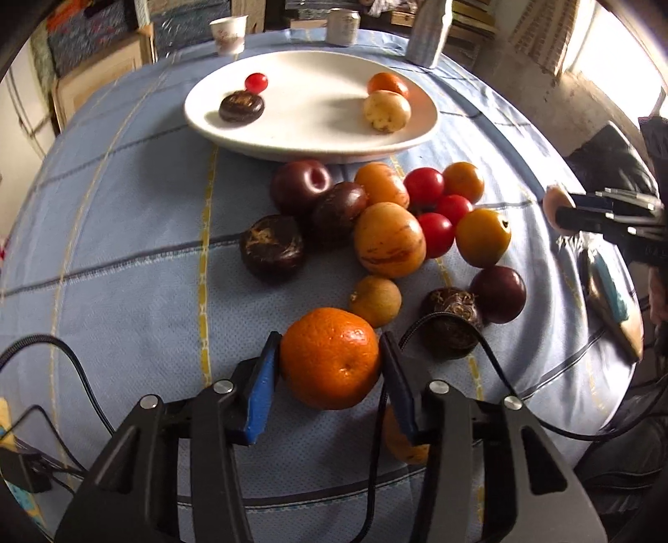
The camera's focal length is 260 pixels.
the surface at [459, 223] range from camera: 6 in
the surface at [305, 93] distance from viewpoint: 9 in
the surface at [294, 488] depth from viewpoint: 4 in
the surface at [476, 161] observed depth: 9 in
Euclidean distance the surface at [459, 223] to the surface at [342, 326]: 4 in
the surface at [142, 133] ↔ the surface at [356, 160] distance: 10 in
